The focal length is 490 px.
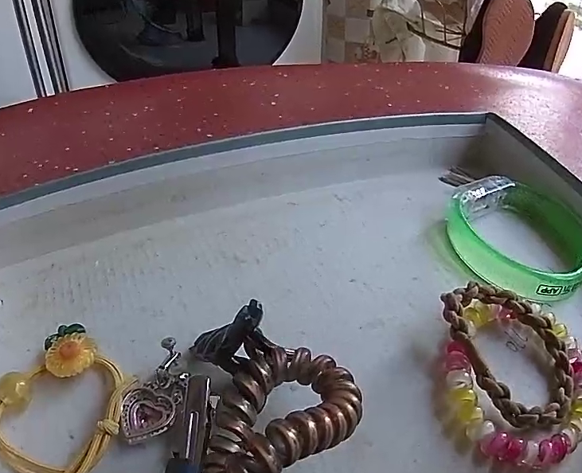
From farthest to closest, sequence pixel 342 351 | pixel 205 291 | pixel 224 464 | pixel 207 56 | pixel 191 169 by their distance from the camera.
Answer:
pixel 207 56
pixel 191 169
pixel 205 291
pixel 342 351
pixel 224 464

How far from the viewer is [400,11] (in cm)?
89.0

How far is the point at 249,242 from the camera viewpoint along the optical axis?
0.215 metres

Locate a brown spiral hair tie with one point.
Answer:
[279, 423]

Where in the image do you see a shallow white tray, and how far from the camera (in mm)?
(136, 248), 209 mm

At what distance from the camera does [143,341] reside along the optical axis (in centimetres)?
17.0

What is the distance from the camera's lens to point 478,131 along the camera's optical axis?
0.899 feet

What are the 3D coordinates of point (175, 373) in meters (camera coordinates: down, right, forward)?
(0.044, -0.037, 0.152)

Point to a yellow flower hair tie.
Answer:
[56,414]

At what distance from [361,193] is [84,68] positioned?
975mm

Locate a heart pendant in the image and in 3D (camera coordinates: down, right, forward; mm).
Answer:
(147, 414), at (55, -45, 141)

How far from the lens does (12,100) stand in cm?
98.8

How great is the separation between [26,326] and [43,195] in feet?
0.191

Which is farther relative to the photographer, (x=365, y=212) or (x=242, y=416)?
(x=365, y=212)

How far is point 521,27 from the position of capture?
0.752m

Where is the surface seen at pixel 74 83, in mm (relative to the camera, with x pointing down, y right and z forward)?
(-375, -475, 1018)

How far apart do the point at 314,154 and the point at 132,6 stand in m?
0.911

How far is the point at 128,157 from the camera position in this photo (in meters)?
0.283

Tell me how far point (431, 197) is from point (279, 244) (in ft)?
0.298

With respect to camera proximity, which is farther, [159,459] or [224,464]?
[159,459]

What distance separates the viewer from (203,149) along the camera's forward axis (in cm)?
22.0
